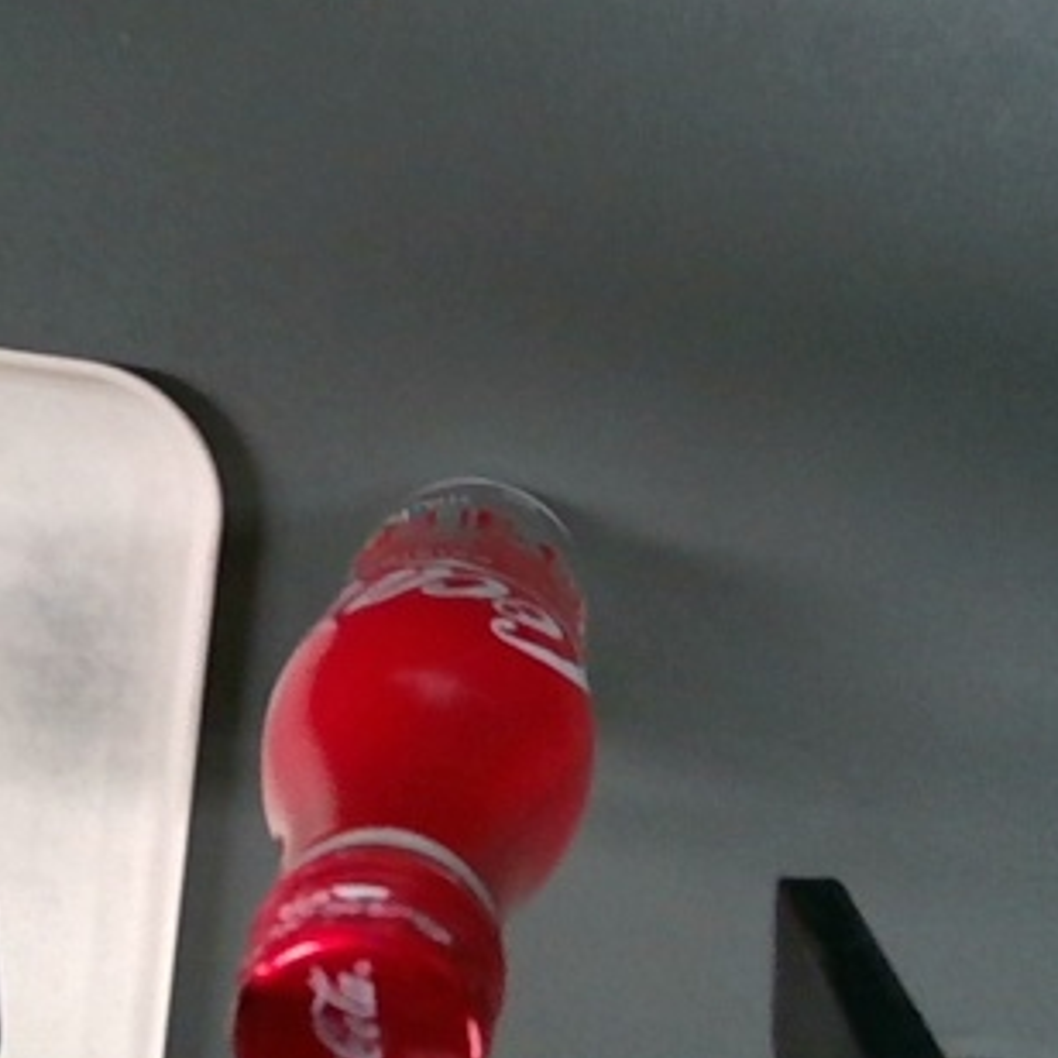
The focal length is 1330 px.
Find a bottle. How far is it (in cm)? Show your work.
Pixel: (431, 740)
Edge pixels: (267, 804), (571, 834)
Apparent span = sqrt((571 - 267)^2 + (834 - 804)^2) = 305 px
Physical span: about 4.1 cm
Distance from the camera = focal length * physical span / apparent span = 1330 * 4.1 / 305 = 17.9 cm
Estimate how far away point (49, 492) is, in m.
0.306
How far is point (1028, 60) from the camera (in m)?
0.283
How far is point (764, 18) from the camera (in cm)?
28.4
